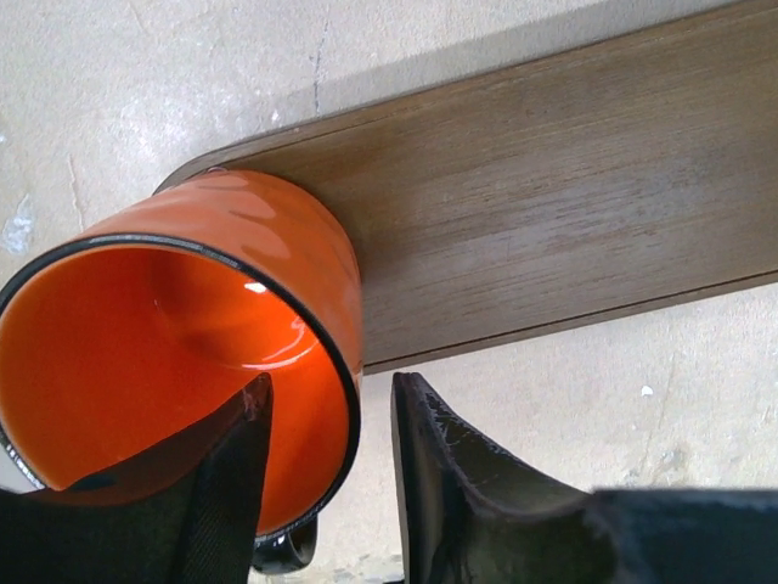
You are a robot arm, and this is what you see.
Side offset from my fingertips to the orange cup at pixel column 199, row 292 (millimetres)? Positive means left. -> +57
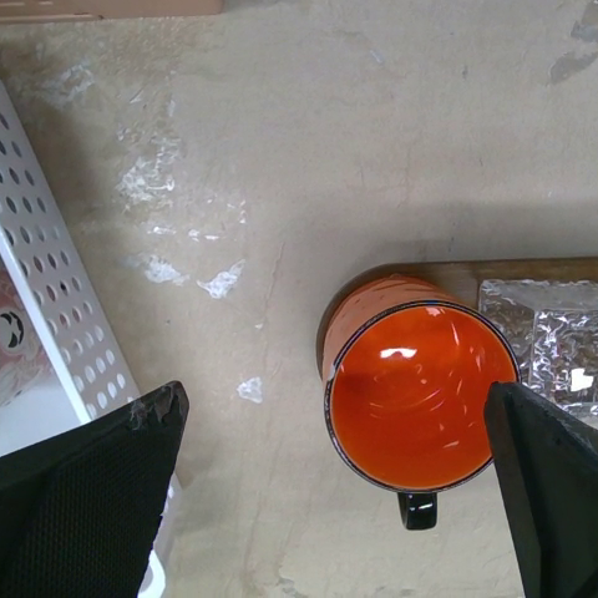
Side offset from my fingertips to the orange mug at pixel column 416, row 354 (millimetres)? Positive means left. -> -32
